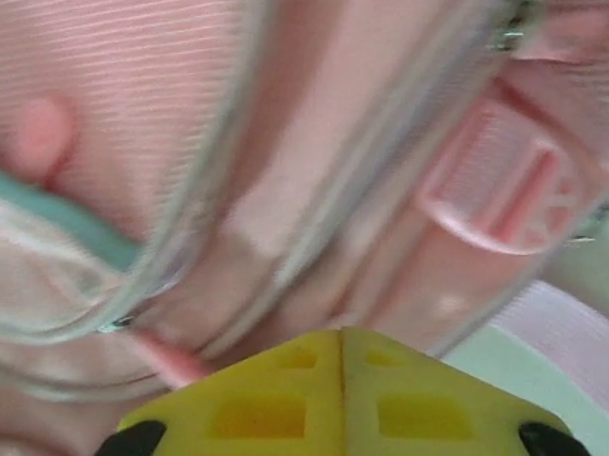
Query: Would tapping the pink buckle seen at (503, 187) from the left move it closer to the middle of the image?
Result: no
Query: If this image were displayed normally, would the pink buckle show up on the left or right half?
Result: right
